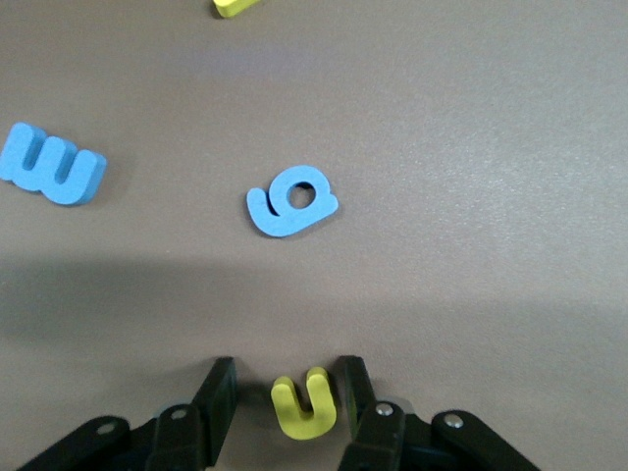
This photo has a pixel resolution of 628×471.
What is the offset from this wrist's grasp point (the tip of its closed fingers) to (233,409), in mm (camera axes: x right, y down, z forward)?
(-23, 10, -12)

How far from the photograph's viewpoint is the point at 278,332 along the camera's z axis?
0.15 m

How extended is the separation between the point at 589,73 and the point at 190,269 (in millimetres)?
181

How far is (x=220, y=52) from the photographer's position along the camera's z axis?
0.511ft

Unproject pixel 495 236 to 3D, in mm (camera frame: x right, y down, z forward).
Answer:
(73, 0, 154)

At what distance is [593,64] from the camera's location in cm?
15.3

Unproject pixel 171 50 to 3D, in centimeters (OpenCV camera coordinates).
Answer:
(-6.0, -7.7, 15.6)

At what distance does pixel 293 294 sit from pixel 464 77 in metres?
0.11

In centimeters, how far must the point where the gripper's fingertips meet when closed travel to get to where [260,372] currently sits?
1.6

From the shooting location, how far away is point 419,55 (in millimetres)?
154

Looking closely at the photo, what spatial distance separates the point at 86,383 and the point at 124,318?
1.23 inches

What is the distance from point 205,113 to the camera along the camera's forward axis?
0.16 metres

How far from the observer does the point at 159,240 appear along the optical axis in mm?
156

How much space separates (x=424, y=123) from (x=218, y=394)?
13.0 cm

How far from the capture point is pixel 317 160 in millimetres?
155

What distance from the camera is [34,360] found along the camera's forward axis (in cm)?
15.6

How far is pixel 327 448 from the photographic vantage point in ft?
0.51

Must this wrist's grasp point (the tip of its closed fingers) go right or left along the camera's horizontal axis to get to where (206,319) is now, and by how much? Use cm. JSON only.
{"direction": "left", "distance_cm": 3.4}

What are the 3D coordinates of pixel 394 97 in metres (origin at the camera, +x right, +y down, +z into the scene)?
(0.032, -0.057, 0.155)

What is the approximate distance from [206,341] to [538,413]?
0.454 feet

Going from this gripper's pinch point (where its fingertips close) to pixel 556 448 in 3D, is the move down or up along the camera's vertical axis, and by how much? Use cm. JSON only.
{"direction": "down", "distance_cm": 2.6}

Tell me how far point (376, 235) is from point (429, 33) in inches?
3.36
